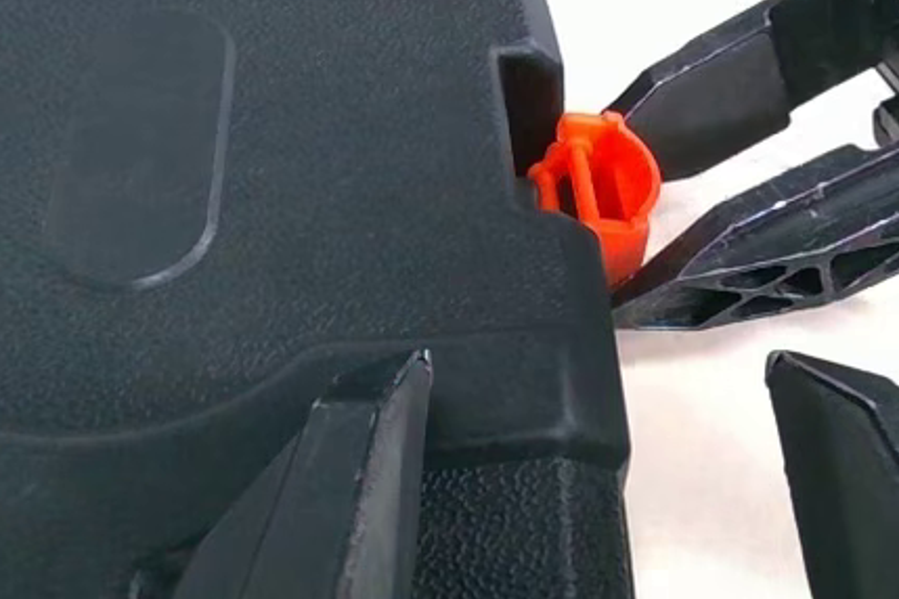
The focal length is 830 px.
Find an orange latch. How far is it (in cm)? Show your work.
Position in the image: (598, 176)
Endpoints: (557, 136), (648, 235)
Size in pixels = √((648 − 557)² + (235 − 136)²) = 134 px
Real size ≈ 2.4 cm
Depth = focal length × real size ÷ size in pixels = 830 × 2.4 ÷ 134 = 14.9 cm
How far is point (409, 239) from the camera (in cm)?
12.1
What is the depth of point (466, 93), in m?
0.138
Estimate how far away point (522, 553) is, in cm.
10.0
